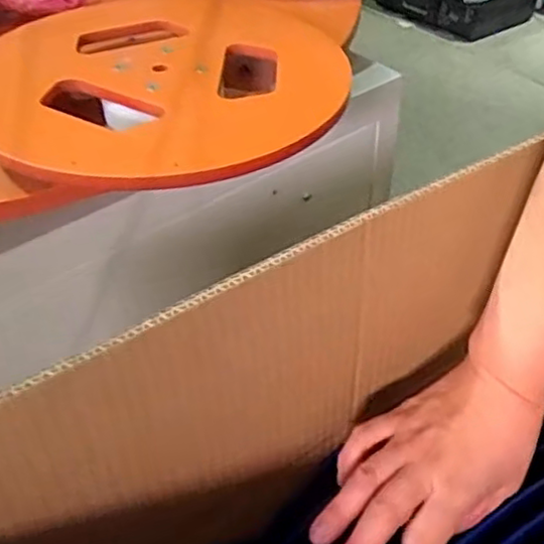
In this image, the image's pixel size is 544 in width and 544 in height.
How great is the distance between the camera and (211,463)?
414 millimetres

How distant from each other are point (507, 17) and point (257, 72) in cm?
136.3

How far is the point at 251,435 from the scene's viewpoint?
0.422 meters

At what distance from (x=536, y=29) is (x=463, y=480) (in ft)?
5.185

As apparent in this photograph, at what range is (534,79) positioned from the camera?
1.515 metres

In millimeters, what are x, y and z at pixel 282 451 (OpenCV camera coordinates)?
(7, 114, 455)

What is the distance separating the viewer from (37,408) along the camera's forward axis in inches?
12.13

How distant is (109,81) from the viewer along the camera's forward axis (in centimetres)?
49.0

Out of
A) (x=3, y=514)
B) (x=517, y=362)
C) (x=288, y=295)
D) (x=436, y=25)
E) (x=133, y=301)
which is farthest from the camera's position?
(x=436, y=25)

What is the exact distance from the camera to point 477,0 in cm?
161.6

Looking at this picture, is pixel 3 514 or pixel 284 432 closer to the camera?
pixel 3 514

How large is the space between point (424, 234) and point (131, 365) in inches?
7.56

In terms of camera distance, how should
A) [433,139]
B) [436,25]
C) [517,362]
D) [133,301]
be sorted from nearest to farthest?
[517,362]
[133,301]
[433,139]
[436,25]

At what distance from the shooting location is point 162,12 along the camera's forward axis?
57.2 centimetres

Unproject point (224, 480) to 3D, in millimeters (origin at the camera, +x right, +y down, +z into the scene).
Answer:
(-28, 124, 431)

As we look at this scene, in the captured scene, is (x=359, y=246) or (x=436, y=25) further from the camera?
(x=436, y=25)

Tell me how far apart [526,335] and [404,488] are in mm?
114

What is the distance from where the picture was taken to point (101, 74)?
49.5 centimetres

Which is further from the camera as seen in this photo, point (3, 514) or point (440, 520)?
point (440, 520)

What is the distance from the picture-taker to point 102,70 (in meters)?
0.499

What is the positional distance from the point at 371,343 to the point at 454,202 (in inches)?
4.17

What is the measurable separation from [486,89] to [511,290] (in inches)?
47.37

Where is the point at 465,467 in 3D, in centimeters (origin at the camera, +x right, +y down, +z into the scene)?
(11.5, 11.5, 41.6)
